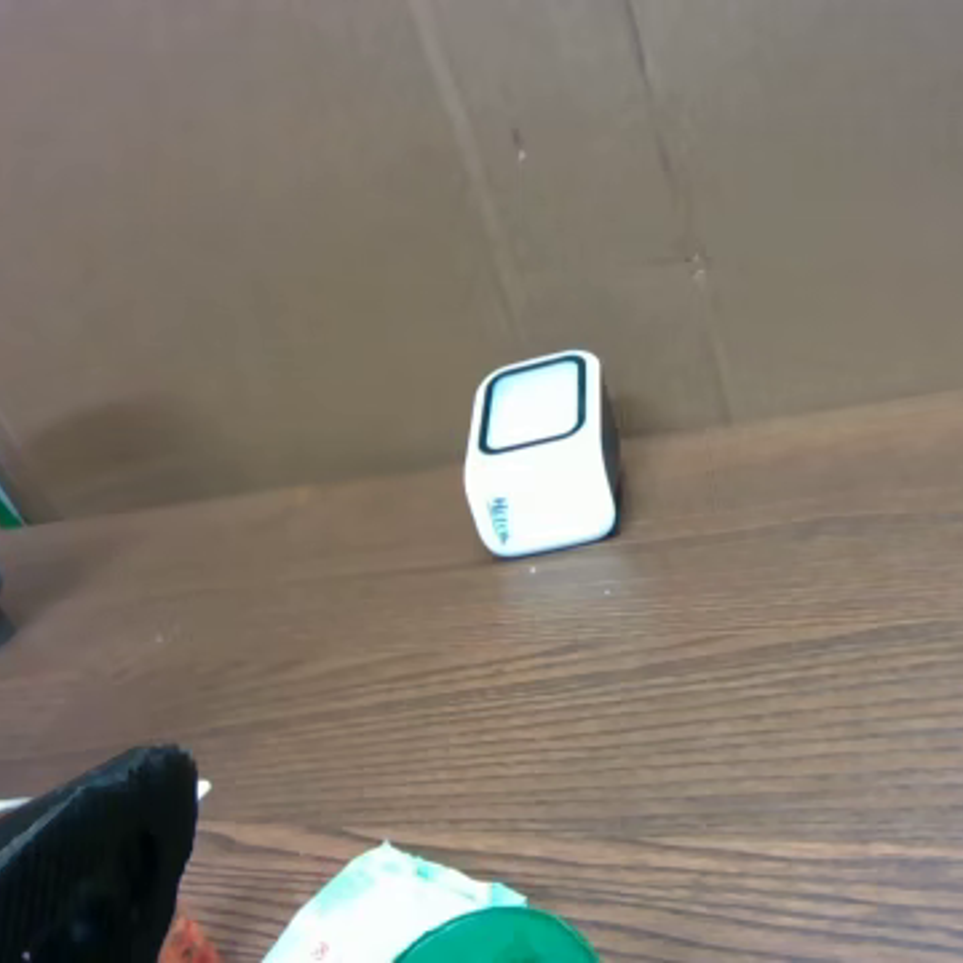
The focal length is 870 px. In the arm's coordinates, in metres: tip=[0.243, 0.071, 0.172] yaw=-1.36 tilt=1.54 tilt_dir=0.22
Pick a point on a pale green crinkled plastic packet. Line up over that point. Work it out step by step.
Pale green crinkled plastic packet: pixel (391, 897)
Going straight down, the gripper lands: below the image
Error right in the image: about -0.124 m
Error up in the image: about 0.129 m
Image right, in the arm's axes = (cos(yaw), sin(yaw)) = (cos(-1.36), sin(-1.36)) = (0.209, -0.978)
Image up, in the arm's axes = (-sin(yaw), cos(yaw)) = (0.978, 0.209)
Move = error right * image right + error up * image up = -0.124 * (0.209, -0.978) + 0.129 * (0.978, 0.209) = (0.100, 0.148) m
Goal = tip + move = (0.243, 0.071) + (0.100, 0.148) = (0.343, 0.219) m
Distance to move = sqrt(0.100^2 + 0.148^2) = 0.179 m
Lined up already (within 0.02 m)? 0.179 >= 0.02, so no
